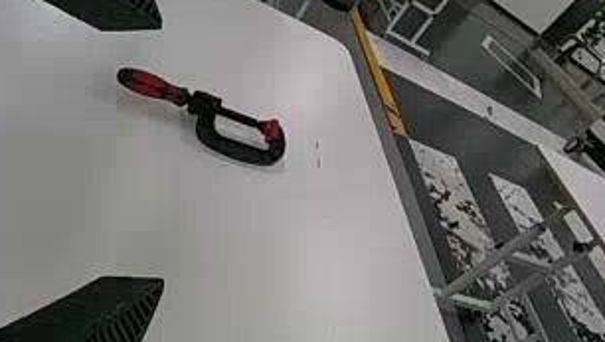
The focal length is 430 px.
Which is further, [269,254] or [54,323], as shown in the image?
[269,254]

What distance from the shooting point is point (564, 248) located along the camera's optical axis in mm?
2653

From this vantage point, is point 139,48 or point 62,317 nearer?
point 62,317

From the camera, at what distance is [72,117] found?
0.425 meters

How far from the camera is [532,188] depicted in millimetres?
3034

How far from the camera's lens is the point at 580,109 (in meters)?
6.071

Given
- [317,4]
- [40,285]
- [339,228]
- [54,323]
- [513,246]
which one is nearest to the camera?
[54,323]

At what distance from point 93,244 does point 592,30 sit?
8174 mm

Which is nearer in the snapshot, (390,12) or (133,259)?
(133,259)

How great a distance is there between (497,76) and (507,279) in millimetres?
3400

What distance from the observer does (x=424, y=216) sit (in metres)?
2.044

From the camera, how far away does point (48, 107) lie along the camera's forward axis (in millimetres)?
419

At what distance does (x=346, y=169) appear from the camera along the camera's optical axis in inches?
24.16

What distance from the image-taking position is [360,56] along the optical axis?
9.946 ft

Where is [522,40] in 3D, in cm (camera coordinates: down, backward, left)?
(-222.0, -701.7, -375.1)

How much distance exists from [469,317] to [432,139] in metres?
1.259

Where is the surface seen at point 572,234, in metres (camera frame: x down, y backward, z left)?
(0.434, -2.868, -1.849)

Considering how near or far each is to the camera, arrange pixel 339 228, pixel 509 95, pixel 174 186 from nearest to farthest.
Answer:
1. pixel 174 186
2. pixel 339 228
3. pixel 509 95

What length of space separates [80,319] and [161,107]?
1.259 feet

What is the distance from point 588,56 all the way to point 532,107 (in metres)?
3.171

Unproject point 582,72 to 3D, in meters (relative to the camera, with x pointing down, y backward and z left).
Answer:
(-1.649, -6.852, -4.670)

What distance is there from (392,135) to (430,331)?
6.644 feet

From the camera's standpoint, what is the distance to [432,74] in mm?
3595
